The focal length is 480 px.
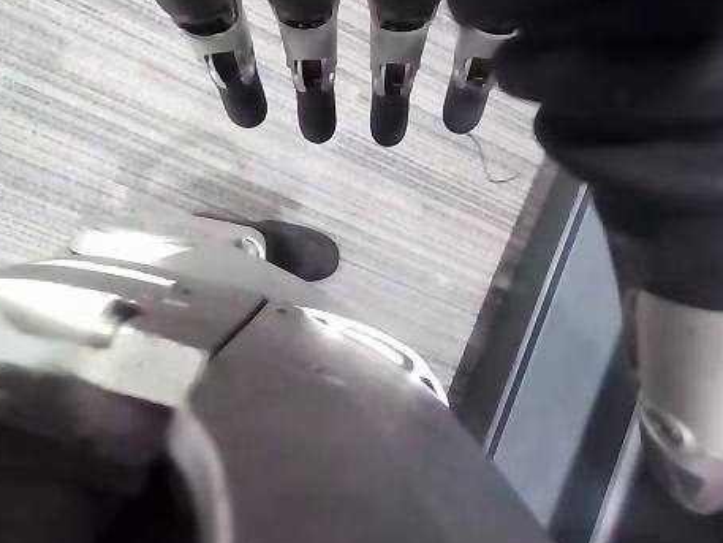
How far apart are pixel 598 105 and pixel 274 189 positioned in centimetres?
50.3

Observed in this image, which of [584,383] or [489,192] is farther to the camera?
[489,192]

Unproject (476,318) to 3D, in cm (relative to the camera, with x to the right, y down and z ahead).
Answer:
(14.6, 5.9, 60.3)

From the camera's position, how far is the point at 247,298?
0.488 feet

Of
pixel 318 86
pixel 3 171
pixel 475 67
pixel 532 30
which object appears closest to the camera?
pixel 532 30

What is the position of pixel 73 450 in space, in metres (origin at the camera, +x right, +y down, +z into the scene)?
(-0.045, 0.028, 0.078)

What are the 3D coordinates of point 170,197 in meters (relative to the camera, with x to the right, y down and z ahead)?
(-0.206, -0.081, 0.523)

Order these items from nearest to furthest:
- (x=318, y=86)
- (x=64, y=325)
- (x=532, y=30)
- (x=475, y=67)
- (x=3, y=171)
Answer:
(x=532, y=30) < (x=64, y=325) < (x=475, y=67) < (x=318, y=86) < (x=3, y=171)

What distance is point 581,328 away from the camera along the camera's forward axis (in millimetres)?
511

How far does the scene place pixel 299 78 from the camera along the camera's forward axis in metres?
0.160

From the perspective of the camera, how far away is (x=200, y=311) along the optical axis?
0.123 metres

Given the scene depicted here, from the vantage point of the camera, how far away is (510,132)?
1.890 ft

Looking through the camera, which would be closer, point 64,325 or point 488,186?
point 64,325

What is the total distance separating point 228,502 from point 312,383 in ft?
0.109

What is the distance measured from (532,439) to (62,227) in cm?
54.4

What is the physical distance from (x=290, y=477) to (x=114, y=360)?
0.142 ft

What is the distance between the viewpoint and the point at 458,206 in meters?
0.577

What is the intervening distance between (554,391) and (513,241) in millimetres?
184

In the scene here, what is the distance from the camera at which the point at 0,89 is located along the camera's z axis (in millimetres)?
484

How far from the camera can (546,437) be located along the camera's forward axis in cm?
52.4

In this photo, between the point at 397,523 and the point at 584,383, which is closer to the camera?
the point at 397,523

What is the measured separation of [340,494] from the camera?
0.264ft
